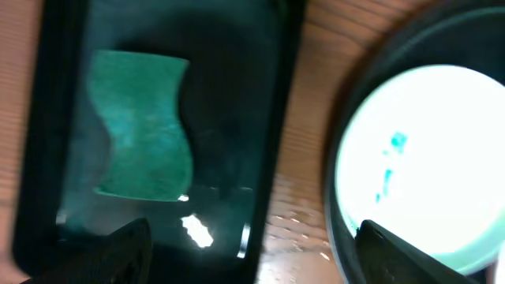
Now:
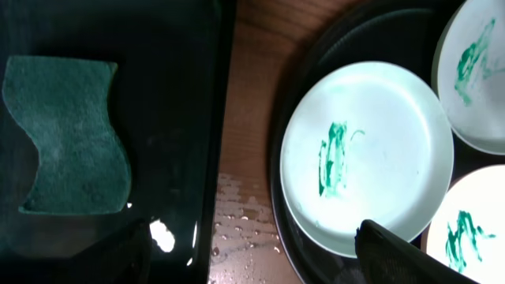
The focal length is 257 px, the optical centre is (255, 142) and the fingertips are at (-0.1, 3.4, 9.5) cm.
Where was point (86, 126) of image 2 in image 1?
[156, 118]
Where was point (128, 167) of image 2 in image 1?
[190, 160]
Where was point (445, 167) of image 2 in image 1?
out of view
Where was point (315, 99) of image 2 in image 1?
[377, 102]
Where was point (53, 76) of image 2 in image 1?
[132, 70]
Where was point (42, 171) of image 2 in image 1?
[115, 157]
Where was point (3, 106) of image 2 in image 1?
[88, 95]
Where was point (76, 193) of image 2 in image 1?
[143, 180]
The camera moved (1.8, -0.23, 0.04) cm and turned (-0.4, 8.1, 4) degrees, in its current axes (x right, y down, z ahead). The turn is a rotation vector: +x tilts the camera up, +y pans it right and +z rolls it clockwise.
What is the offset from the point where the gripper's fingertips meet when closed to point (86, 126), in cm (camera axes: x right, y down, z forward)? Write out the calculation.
In image 1: (156, 118)
Lens distortion: small
Corrected for the turn = (156, 118) rotated by (0.4, -8.1, -4) degrees = (110, 123)
Parallax in x = 110 − 86 = 24 px
Pixels from centre = 110 − 255 = -145 px
Depth = (focal length × move right − pixels from centre × move ahead) ÷ parallax = (257 × 1.8 − (-145) × 0.04) ÷ 24 = (462.6 − (-5.8)) ÷ 24 = 468.4 ÷ 24 = 19.5 cm
Right of the camera ≈ -13.0 cm
Down from the camera ≈ -1.3 cm
From the fingertips = (right, down, depth) − fingertips = (-13.0, -1.3, 19.5) − (-0.1, 3.4, 9.5) = (-12.9, -4.7, 10.0) cm
Would the fingertips close on that exact spot? no
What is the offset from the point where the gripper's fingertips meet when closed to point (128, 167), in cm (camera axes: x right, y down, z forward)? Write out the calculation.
In image 1: (190, 160)
Lens distortion: small
Corrected for the turn = (190, 160) rotated by (0.4, -8.1, -4) degrees = (151, 165)
Parallax in x = 151 − 128 = 23 px
Pixels from centre = 151 − 255 = -104 px
Depth = (focal length × move right − pixels from centre × move ahead) ÷ parallax = (257 × 1.8 − (-104) × 0.04) ÷ 23 = (462.6 − (-4.16)) ÷ 23 = 466.76 ÷ 23 = 20.3 cm
Right of the camera = (x − centre x) × depth ÷ focal length = (128 − 255) × 20.3 ÷ 257 = -10.0 cm
Down from the camera = (y − centre y) × depth ÷ focal length = (167 − 142) × 20.3 ÷ 257 = 2.0 cm
From the fingertips = (right, down, depth) − fingertips = (-10.0, 2.0, 20.3) − (-0.1, 3.4, 9.5) = (-9.9, -1.4, 10.8) cm
Would the fingertips close on that exact spot? no
